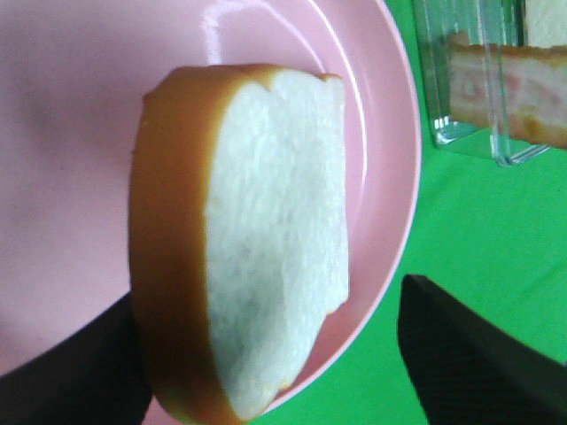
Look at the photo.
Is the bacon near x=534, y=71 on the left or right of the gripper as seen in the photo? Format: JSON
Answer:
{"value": "right"}
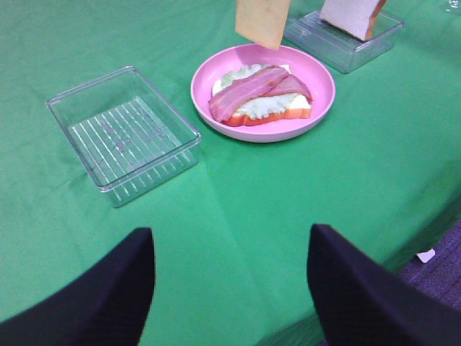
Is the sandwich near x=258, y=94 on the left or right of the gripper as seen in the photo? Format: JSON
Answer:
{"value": "right"}
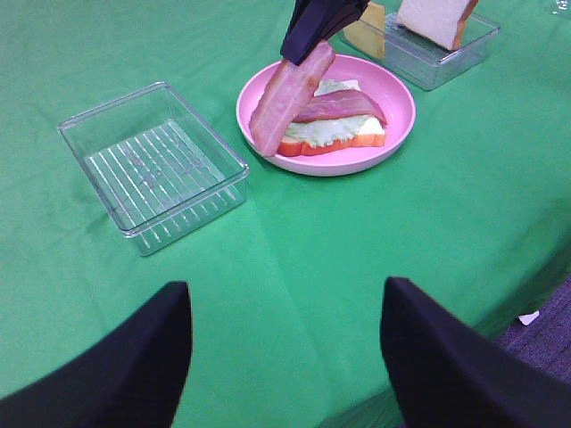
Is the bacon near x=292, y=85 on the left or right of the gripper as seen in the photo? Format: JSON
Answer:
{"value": "right"}
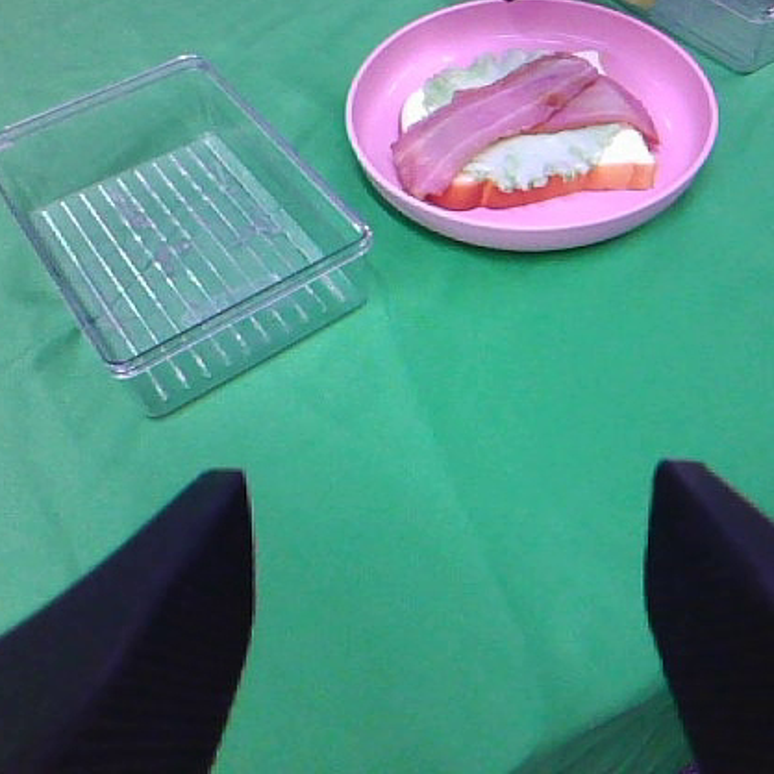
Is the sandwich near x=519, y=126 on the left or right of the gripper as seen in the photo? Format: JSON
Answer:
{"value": "right"}
